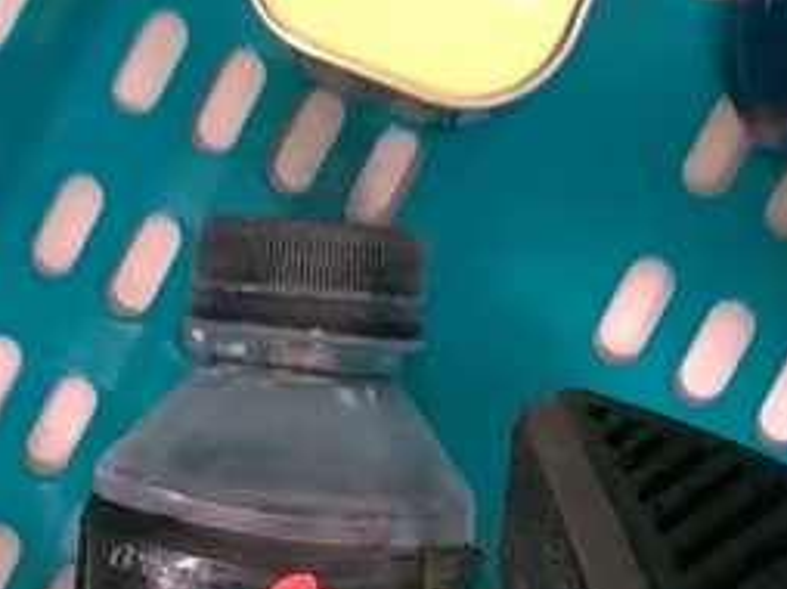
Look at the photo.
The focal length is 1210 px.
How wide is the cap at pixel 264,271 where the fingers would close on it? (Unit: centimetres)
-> 1.6 centimetres
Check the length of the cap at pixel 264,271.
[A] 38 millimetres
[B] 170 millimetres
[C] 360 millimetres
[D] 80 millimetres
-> A
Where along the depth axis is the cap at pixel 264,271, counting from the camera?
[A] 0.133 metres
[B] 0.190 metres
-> B
